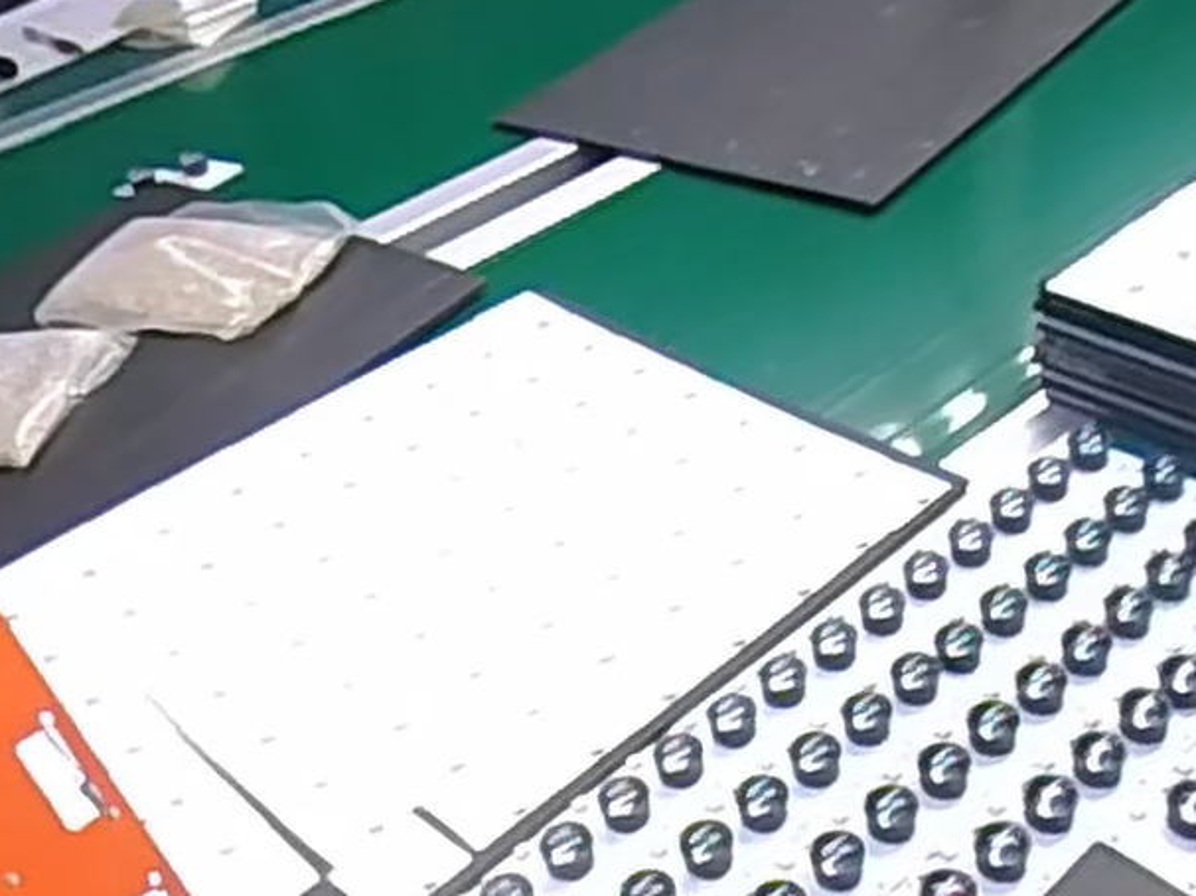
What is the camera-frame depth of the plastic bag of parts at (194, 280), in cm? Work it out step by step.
Edge pixels: (35, 319), (355, 224)
Physical span across the view: about 23.8 cm
Span in the image = sqrt((355 - 35)^2 + (319 - 224)^2) = 334 px
Focal length: about 1480 px
Distance from the camera = focal length * physical span / span in the image = 1480 * 23.8 / 334 = 105.5 cm
